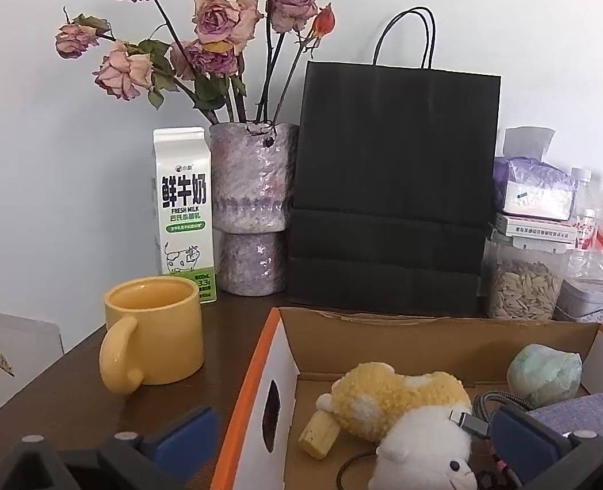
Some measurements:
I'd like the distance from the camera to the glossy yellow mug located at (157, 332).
356 mm

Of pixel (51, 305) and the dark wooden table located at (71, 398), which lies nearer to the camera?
the dark wooden table located at (71, 398)

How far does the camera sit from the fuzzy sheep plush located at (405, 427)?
232 mm

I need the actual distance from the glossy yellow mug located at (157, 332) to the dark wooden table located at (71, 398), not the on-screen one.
109 mm

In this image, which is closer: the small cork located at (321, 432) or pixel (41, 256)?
the small cork located at (321, 432)

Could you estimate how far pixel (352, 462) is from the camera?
272 mm

